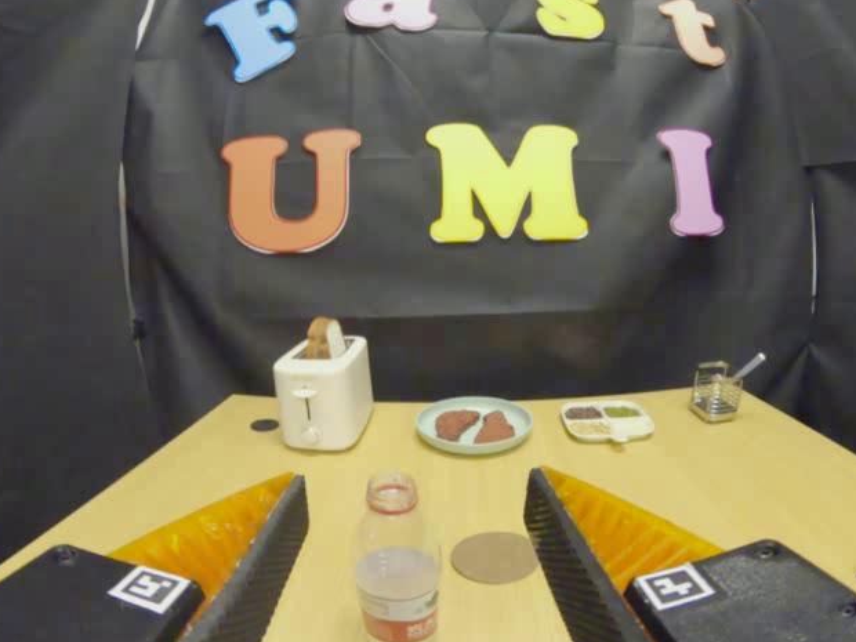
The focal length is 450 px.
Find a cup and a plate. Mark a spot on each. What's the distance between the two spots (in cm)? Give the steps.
Cup: at (715, 396), depth ≈ 69.7 cm
Plate: at (477, 403), depth ≈ 83.0 cm
Gap in the image plane ≈ 44.7 cm
Depth gap = 83.0 - 69.7 = 13.3 cm
Straight-line distance = √(gap in the image plane² + depth gap²) = √(44.7² + 13.3²) = 46.6 cm
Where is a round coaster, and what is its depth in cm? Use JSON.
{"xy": [494, 555], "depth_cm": 40.5}
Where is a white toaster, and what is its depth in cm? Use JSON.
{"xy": [323, 385], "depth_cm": 65.6}
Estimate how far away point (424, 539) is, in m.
0.24
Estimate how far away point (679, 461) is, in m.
0.56
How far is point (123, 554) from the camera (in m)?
0.08
